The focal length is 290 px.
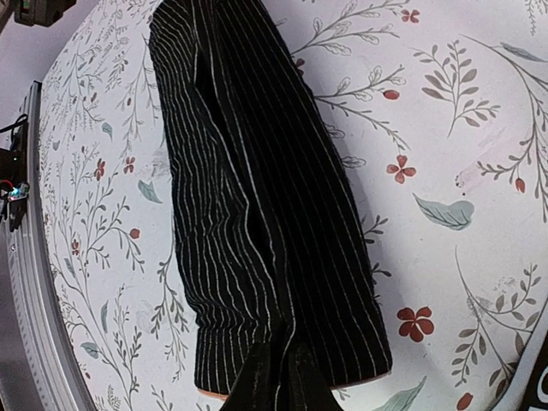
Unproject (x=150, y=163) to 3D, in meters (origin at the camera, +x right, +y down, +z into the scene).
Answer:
(-0.088, -0.028, 0.192)

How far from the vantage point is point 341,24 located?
147 millimetres

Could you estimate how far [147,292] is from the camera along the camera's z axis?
6.86 inches

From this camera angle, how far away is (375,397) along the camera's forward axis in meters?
0.108

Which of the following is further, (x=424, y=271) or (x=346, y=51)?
(x=346, y=51)

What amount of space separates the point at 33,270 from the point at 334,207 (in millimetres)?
366

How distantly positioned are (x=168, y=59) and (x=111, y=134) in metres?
0.084

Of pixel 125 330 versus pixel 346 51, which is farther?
pixel 125 330

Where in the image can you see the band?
[257, 197]

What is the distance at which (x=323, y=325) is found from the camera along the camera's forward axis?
114mm

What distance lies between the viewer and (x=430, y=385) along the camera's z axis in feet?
0.326

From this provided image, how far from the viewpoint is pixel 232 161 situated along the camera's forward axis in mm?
147

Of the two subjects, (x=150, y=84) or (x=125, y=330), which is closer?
(x=125, y=330)

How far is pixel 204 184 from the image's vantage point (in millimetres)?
159

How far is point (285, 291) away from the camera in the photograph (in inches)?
4.62

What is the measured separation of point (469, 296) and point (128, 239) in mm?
209

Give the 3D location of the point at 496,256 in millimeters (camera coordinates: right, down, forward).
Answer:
(94, 22, 98)

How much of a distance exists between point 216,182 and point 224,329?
3.02 inches

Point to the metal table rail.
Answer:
(24,278)
